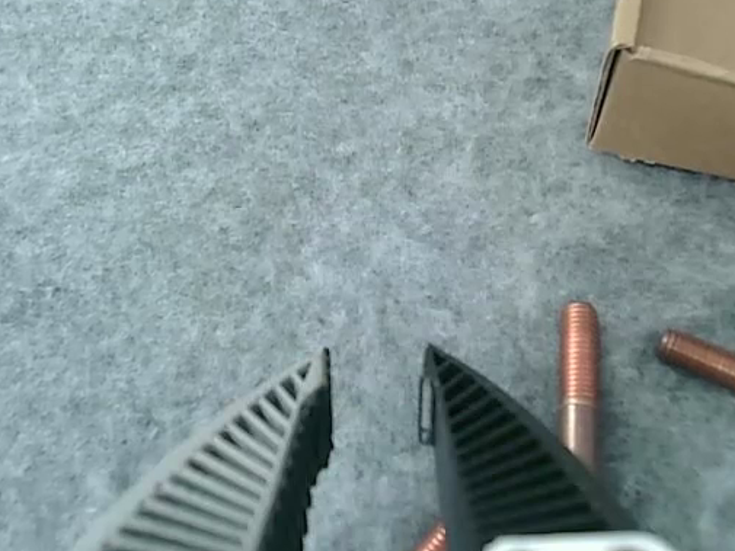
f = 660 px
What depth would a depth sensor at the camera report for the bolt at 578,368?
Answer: 6.2 in
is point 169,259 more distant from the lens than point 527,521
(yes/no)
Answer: yes
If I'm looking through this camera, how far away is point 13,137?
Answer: 8.9 in
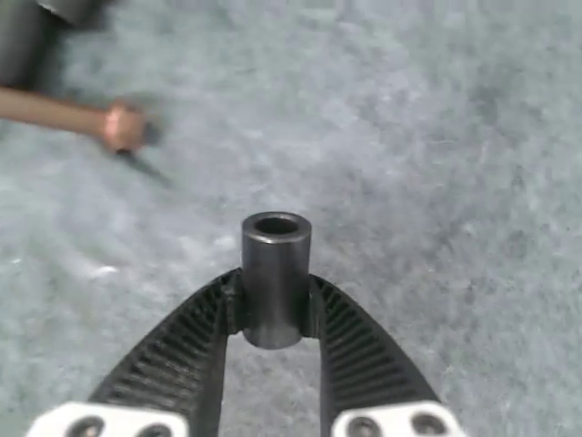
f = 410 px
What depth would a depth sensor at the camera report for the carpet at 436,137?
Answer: 6.6 in
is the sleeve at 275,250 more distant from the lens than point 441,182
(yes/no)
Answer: no
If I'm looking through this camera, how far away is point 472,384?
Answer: 7.2 in
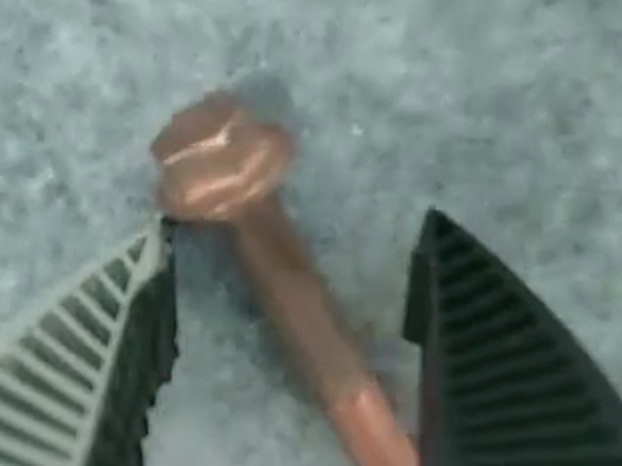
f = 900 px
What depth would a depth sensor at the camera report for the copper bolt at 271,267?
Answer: 4.8 in
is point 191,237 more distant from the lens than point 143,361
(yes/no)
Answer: yes
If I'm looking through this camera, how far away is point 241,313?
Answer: 5.1 in
